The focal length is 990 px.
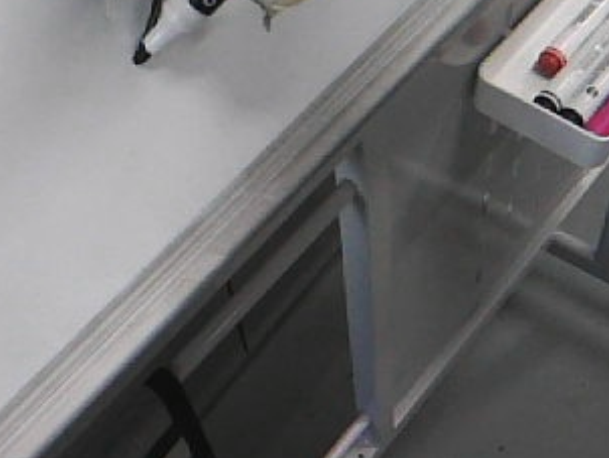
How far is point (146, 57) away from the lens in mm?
322

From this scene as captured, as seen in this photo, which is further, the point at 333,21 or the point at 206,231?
the point at 333,21

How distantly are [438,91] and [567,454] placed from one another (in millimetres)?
739

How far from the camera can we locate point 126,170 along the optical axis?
0.321 metres

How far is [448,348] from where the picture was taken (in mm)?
780

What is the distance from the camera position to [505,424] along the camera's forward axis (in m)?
1.176

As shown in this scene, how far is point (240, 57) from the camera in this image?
34.6 centimetres

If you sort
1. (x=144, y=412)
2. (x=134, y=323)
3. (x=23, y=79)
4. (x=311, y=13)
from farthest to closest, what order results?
(x=144, y=412) > (x=311, y=13) > (x=134, y=323) > (x=23, y=79)

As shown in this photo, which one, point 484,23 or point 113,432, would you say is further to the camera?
point 484,23

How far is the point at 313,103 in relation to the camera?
36.6 centimetres

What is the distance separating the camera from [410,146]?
1.723ft

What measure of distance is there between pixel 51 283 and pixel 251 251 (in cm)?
8.4

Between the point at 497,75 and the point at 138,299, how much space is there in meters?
0.310

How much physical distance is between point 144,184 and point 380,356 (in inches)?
13.61

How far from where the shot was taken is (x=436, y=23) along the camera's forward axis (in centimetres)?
39.5

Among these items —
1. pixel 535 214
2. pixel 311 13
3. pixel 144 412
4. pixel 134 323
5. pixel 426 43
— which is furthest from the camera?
pixel 535 214

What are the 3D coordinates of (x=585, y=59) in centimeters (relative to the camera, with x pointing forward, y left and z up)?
(57.3, -15.6, 9.4)

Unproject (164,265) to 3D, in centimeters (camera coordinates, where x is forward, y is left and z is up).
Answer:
(33.1, 4.7, -1.2)

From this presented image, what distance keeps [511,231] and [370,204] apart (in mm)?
292

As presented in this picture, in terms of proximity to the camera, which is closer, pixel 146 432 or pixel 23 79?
pixel 23 79

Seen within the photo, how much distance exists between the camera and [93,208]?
315mm

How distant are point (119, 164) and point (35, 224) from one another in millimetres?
35

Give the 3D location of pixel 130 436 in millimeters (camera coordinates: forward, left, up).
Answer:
(424, 75, -90)
